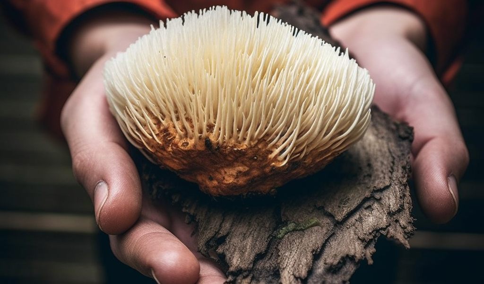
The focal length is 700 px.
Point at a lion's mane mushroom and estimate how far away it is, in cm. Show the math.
Pixel: (237, 100)
Edges: (106, 88), (369, 113)
Span in the image = sqrt((369 - 106)^2 + (113 - 88)^2) = 264 px
Physical span: about 13.0 cm
Depth = focal length * physical span / span in the image = 700 * 13.0 / 264 = 34.5 cm
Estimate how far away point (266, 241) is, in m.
0.34
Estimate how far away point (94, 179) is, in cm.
35.1
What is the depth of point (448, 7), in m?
0.48
